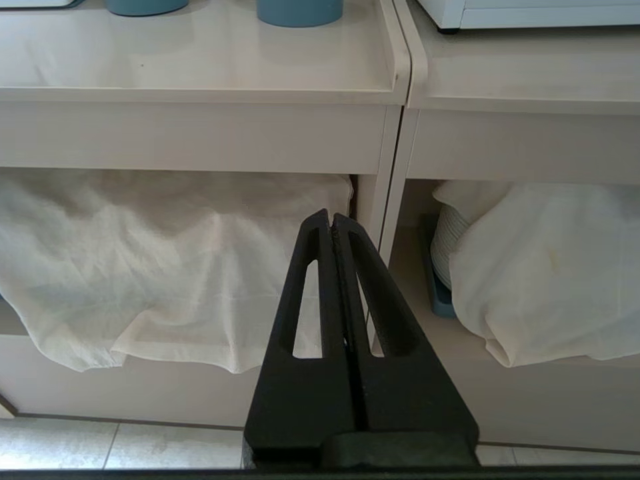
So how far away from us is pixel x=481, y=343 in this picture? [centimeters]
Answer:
80.6 cm
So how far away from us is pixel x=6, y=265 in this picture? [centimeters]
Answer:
76.3 cm
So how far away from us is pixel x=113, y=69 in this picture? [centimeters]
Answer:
46.4 cm
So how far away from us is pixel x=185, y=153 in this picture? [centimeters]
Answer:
48.4 cm
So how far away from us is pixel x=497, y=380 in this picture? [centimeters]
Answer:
82.8 cm
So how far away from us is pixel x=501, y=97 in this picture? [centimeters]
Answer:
43.2 cm
